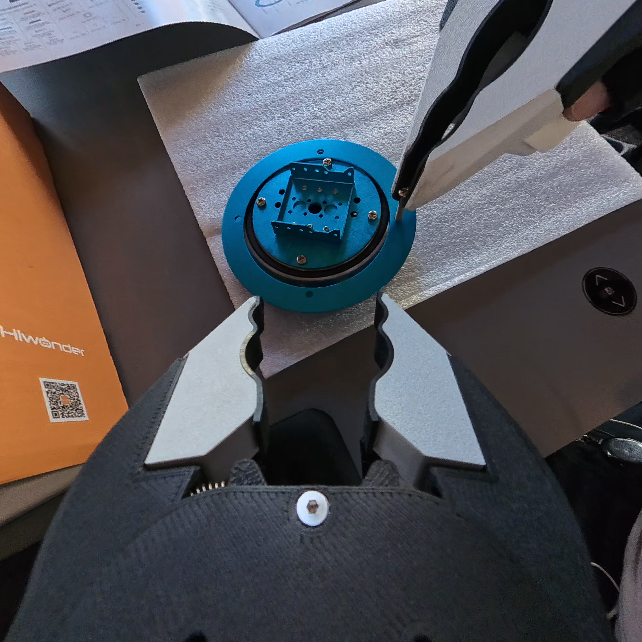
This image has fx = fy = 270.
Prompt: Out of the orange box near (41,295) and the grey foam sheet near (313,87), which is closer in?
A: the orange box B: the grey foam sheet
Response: A

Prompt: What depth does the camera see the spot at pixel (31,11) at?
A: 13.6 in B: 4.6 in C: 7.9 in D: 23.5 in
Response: C

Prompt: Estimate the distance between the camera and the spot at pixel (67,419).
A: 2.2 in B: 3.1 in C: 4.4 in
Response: C

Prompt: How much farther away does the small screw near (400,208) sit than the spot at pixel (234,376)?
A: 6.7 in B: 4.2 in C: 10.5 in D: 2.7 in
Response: D

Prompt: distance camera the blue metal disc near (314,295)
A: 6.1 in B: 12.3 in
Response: A

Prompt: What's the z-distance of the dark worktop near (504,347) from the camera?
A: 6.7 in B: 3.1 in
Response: A

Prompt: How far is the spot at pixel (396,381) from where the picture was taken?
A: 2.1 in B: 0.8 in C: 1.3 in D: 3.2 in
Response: D

